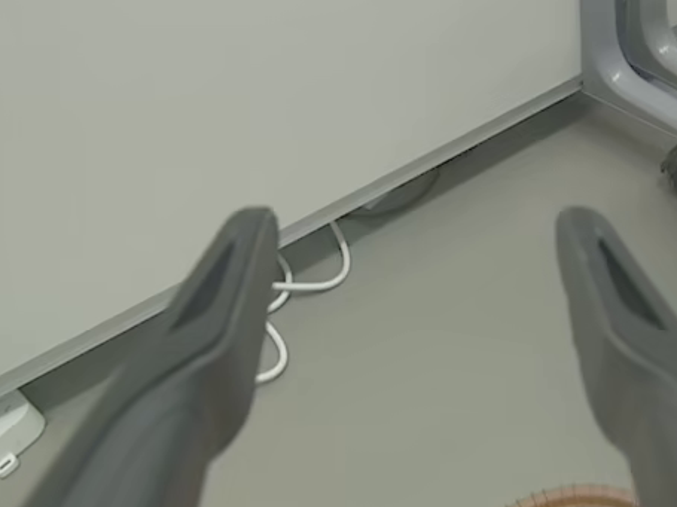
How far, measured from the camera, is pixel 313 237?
0.801 meters

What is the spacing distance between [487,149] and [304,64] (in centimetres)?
30.6

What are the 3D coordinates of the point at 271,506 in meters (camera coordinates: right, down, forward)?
(-0.049, 0.196, 0.598)

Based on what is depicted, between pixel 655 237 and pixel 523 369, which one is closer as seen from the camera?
pixel 523 369

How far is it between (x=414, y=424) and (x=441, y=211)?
0.256m

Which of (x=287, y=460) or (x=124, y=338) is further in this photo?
(x=124, y=338)

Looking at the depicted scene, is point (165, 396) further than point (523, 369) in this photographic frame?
No

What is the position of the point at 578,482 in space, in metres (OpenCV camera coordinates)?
(0.180, 0.171, 0.541)

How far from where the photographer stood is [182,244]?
2.171ft

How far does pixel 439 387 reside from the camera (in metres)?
0.631

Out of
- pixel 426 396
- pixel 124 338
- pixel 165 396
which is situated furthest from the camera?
pixel 124 338

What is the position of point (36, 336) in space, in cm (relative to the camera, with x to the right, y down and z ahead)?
(-24.8, 6.7, 65.1)

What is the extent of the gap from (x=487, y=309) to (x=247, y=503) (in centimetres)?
26.1

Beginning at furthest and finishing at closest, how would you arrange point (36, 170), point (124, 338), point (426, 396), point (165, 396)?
point (124, 338), point (426, 396), point (36, 170), point (165, 396)

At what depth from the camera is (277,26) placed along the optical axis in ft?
1.914

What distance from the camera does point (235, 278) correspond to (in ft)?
0.329

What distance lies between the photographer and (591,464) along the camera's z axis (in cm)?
54.5

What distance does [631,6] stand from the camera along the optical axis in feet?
2.435

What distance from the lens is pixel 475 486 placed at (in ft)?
1.840

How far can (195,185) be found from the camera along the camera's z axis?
2.079ft

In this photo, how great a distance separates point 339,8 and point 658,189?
38.4cm

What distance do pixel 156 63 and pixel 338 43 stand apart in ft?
0.495

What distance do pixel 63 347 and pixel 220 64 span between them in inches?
11.17
